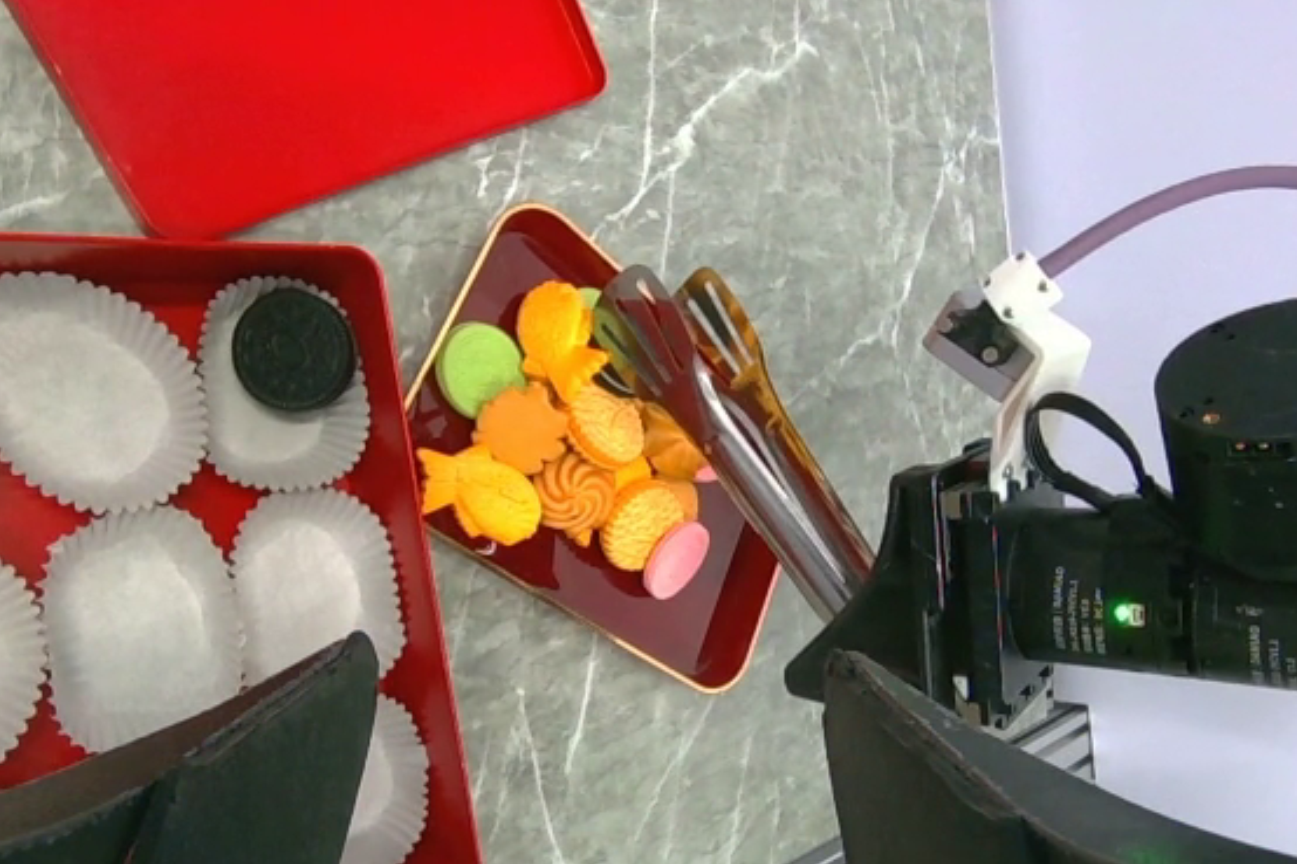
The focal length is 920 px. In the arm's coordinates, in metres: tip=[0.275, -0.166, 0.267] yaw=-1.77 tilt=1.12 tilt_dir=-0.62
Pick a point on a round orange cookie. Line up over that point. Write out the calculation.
Round orange cookie: pixel (577, 492)
Going straight down, the gripper lands at: (196, 641)
Gap right in the image ≈ 0.161 m
Gap up in the image ≈ 0.070 m
Image right, in the arm's axes = (cos(yaw), sin(yaw)) = (cos(-1.77), sin(-1.77)) = (-0.198, -0.980)
Image up, in the arm's axes = (-sin(yaw), cos(yaw)) = (0.980, -0.198)
Move = gap right × image right + gap up × image up = 0.161 × (-0.198, -0.980) + 0.070 × (0.980, -0.198) = (0.037, -0.172) m
New position = tip + move = (0.275, -0.166) + (0.037, -0.172) = (0.312, -0.338) m
Distance to move = √(0.037² + (-0.172)²) = 0.176 m
Lined up to begin with (within 0.02 m)? 0.176 ≥ 0.02, so no
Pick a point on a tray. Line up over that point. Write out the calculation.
Tray: pixel (172, 279)
Going straight down, the gripper lands at: (196, 641)
Gap right in the image ≈ -0.017 m
Gap up in the image ≈ 0.125 m
Image right, in the arm's axes = (cos(yaw), sin(yaw)) = (cos(-1.77), sin(-1.77)) = (-0.198, -0.980)
Image up, in the arm's axes = (-sin(yaw), cos(yaw)) = (0.980, -0.198)
Move = gap right × image right + gap up × image up = -0.017 × (-0.198, -0.980) + 0.125 × (0.980, -0.198) = (0.126, -0.008) m
New position = tip + move = (0.275, -0.166) + (0.126, -0.008) = (0.401, -0.174) m
Distance to move = √(0.126² + (-0.008)²) = 0.126 m
Lined up to begin with (within 0.02 m)? 0.126 ≥ 0.02, so no
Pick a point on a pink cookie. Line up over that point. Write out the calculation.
Pink cookie: pixel (675, 560)
Going straight down, the gripper lands at: (196, 641)
Gap right in the image ≈ 0.230 m
Gap up in the image ≈ 0.043 m
Image right, in the arm's axes = (cos(yaw), sin(yaw)) = (cos(-1.77), sin(-1.77)) = (-0.198, -0.980)
Image up, in the arm's axes = (-sin(yaw), cos(yaw)) = (0.980, -0.198)
Move = gap right × image right + gap up × image up = 0.230 × (-0.198, -0.980) + 0.043 × (0.980, -0.198) = (-0.003, -0.234) m
New position = tip + move = (0.275, -0.166) + (-0.003, -0.234) = (0.272, -0.400) m
Distance to move = √((-0.003)² + (-0.234)²) = 0.234 m
Lined up to begin with (within 0.02 m)? 0.234 ≥ 0.02, so no
